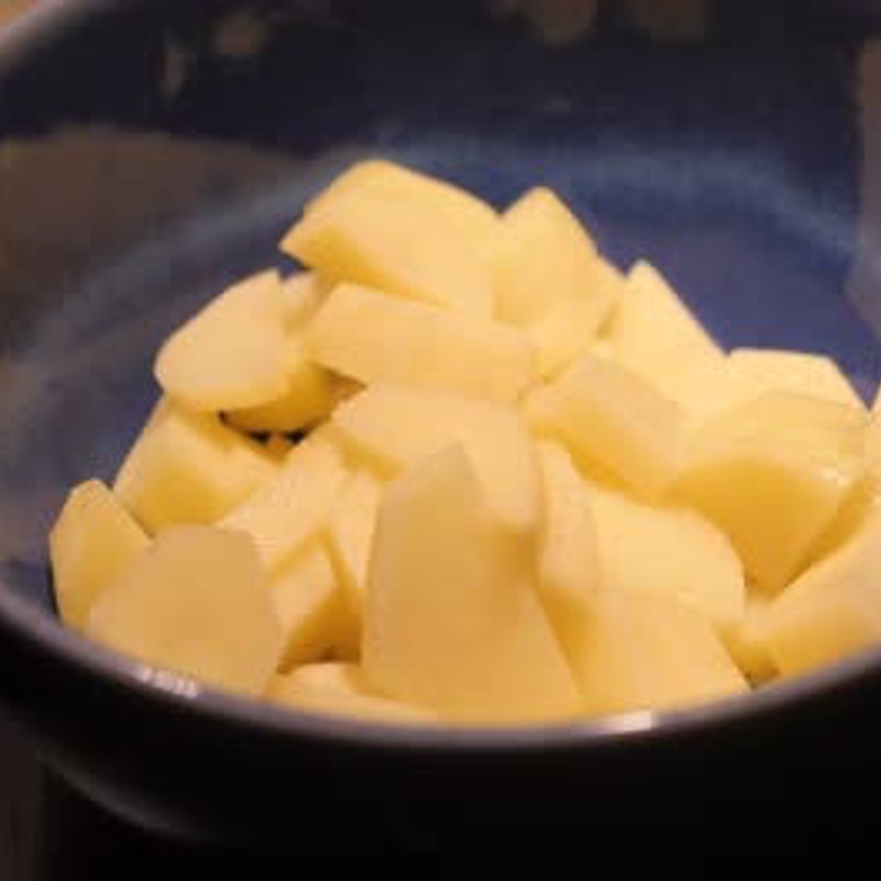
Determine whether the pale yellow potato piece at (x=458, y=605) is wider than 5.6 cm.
No.

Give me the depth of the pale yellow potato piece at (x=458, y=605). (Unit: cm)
44.2

